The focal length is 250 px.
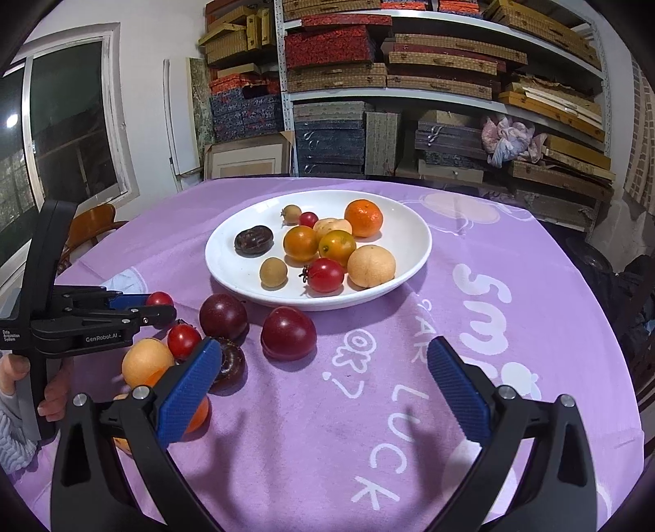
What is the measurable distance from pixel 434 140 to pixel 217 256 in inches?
47.62

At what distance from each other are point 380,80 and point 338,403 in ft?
4.328

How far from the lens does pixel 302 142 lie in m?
1.307

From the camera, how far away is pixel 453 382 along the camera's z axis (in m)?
0.081

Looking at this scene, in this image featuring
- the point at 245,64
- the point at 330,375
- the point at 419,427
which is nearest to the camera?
the point at 419,427

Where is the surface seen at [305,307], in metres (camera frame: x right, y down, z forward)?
(-0.014, 0.029, 0.190)

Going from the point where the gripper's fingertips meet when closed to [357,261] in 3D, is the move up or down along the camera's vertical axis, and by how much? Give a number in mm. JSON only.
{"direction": "up", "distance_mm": 44}

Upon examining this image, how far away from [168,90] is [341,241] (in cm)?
164.1

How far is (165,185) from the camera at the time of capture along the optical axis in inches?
50.26

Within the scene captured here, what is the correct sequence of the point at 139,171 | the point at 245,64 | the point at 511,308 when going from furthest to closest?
the point at 245,64 > the point at 139,171 > the point at 511,308

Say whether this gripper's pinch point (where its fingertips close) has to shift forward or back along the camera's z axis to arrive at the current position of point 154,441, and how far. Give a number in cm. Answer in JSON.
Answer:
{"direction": "back", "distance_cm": 8.5}

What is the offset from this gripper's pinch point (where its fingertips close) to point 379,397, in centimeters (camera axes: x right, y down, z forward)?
(3.7, 5.0, 2.2)

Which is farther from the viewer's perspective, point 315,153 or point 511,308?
point 315,153

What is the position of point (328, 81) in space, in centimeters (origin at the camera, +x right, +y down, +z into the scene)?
(2.2, -96.6, 102.3)

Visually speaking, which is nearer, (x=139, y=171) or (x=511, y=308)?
(x=511, y=308)

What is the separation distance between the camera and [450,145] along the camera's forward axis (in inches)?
40.46

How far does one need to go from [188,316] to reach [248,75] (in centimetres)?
178.7

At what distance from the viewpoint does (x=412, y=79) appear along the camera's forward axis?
2.942 ft

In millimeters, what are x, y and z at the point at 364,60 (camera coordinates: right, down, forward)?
(190, -977, 858)

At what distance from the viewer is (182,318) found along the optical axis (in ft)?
0.725

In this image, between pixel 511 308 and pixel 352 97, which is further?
pixel 352 97

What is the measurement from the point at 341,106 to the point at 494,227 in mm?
1132

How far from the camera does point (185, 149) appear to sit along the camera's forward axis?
1.319m

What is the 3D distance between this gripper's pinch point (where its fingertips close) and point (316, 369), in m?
0.059

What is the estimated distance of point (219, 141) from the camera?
1.497m

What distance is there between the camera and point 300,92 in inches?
44.07

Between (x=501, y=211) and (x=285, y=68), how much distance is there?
129.7 cm
